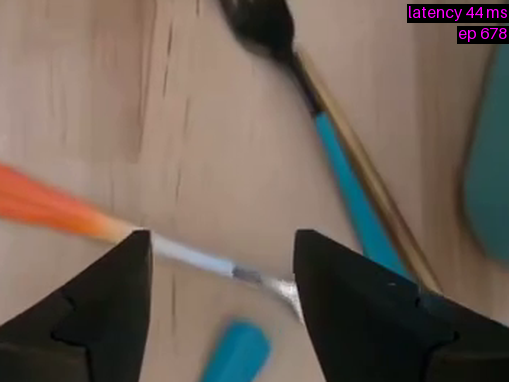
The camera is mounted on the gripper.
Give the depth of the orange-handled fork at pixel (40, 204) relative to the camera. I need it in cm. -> 14.8 cm.
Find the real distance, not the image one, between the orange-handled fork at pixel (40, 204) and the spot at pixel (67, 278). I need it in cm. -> 2.6 cm.
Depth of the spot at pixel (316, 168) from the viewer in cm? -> 18.2 cm.
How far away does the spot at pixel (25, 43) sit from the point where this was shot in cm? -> 15.4 cm.
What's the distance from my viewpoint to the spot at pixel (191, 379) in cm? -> 16.0 cm.
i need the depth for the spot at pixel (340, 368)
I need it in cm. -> 8.9 cm.
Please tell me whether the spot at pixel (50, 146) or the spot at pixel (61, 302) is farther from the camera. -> The spot at pixel (50, 146).
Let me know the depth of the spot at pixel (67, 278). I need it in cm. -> 15.1 cm.
